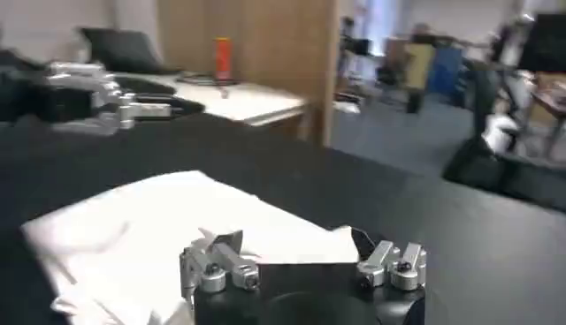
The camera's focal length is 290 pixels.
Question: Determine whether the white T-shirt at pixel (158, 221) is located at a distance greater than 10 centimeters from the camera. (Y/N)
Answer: Y.

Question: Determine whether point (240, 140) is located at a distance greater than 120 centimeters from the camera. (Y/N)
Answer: N.

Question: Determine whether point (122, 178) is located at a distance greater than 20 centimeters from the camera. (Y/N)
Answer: Y.

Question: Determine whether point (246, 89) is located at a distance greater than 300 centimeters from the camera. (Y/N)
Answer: N.

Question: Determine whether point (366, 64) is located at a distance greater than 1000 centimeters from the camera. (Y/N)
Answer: N.

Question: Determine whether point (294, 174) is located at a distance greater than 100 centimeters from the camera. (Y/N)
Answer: N.

